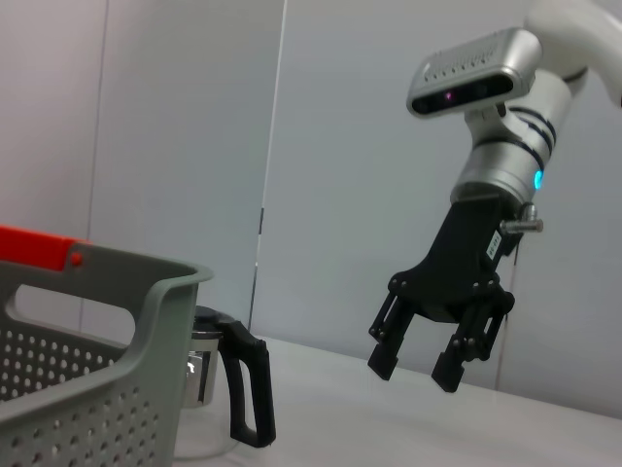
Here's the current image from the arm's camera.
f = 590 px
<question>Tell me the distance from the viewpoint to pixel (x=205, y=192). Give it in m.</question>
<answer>0.80 meters</answer>
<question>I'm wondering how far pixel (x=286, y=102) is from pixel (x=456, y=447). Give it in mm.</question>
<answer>574 millimeters</answer>
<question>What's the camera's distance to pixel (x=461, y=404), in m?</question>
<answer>0.76 meters</answer>
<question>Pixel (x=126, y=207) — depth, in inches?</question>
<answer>26 inches</answer>
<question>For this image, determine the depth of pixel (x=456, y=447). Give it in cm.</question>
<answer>62 centimeters</answer>
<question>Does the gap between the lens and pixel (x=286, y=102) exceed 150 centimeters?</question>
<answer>no</answer>
